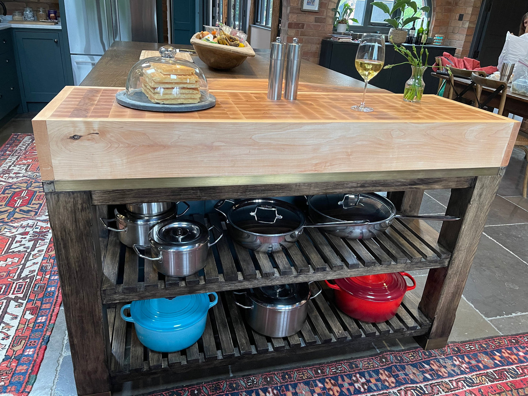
Prompt: Which is closer: the stainless steel saucepan at (359, 212), the glass cloche dome?
Response: Depth-wise, of the stainless steel saucepan at (359, 212) and the glass cloche dome, the nearer is the glass cloche dome.

Prompt: The wine glass at (369, 61) is how far from the saucepan with lid at (268, 223)? Round it.
Response: The 3D distance between the saucepan with lid at (268, 223) and the wine glass at (369, 61) comes to 0.6 m.

Prompt: Along the viewing direction, how far away is the red pot lid at (375, 286)? Round it.
Response: Measured from the camera, the red pot lid at (375, 286) is 2.1 m away.

Prompt: How far does the wine glass lie from the point of view of this shot? Round it.
Response: The scene depth at the wine glass is 1.7 m.

Prompt: Please tell me how long the red pot lid at (375, 286) is. Round it.
Response: At full length, the red pot lid at (375, 286) measures close to 0.3 m.

Prompt: how long the stainless steel saucepan at (359, 212) in real life
Round it.
Response: Lengthwise, the stainless steel saucepan at (359, 212) comes in at around 0.6 m.

Prompt: How long is the saucepan with lid at (268, 223), as best you can tell? Round it.
Response: The physical length of the saucepan with lid at (268, 223) comes to roughly 0.5 m.

